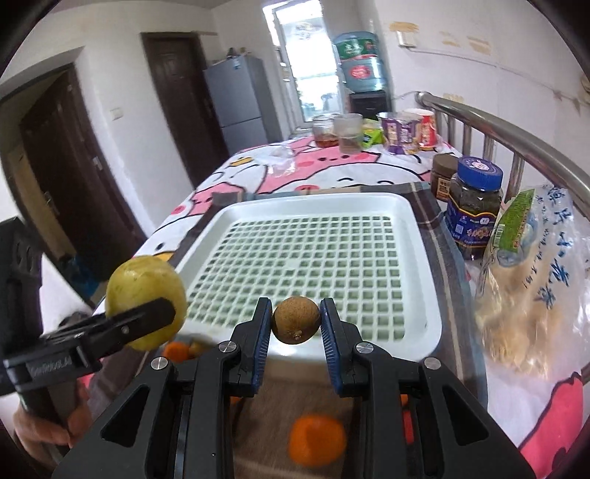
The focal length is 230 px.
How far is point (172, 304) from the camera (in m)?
0.13
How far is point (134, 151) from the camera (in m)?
1.28
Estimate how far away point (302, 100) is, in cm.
262.7
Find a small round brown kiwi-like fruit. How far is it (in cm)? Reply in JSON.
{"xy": [296, 320], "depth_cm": 10.6}
